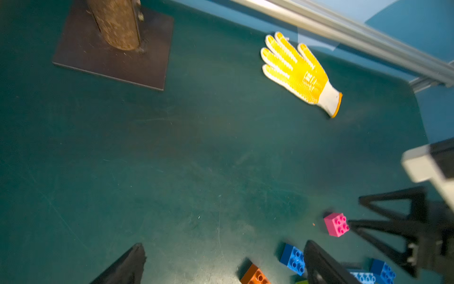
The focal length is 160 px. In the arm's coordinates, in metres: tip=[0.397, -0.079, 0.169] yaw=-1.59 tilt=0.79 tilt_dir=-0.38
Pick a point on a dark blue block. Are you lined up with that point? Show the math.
Dark blue block: pixel (292, 258)
Going straight down, the gripper lands at: (189, 212)
Gap right in the image ≈ 0.163 m
Gap up in the image ≈ -0.070 m
Image right, in the arm's axes = (cos(yaw), sin(yaw)) = (cos(-1.59), sin(-1.59)) = (-0.019, -1.000)
Image up, in the arm's axes = (-sin(yaw), cos(yaw)) = (1.000, -0.019)
Move = gap right × image right + gap up × image up = 0.163 × (-0.019, -1.000) + (-0.070) × (1.000, -0.019) = (-0.073, -0.162) m
New position = tip + move = (0.397, -0.079) + (-0.073, -0.162) = (0.324, -0.241) m
Length of the move = √((-0.073)² + (-0.162)²) = 0.178 m
Lined up (within 0.02 m)? 0.178 ≥ 0.02, so no
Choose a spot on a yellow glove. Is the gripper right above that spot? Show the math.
Yellow glove: pixel (294, 69)
Going straight down, the gripper lands at: (189, 212)
Gap right in the image ≈ 0.213 m
Gap up in the image ≈ 0.277 m
Image right, in the arm's axes = (cos(yaw), sin(yaw)) = (cos(-1.59), sin(-1.59)) = (-0.019, -1.000)
Image up, in the arm's axes = (-sin(yaw), cos(yaw)) = (1.000, -0.019)
Move = gap right × image right + gap up × image up = 0.213 × (-0.019, -1.000) + 0.277 × (1.000, -0.019) = (0.273, -0.218) m
New position = tip + move = (0.397, -0.079) + (0.273, -0.218) = (0.670, -0.297) m
Length of the move = √(0.273² + (-0.218)²) = 0.349 m
Lined up (within 0.02 m)? 0.349 ≥ 0.02, so no
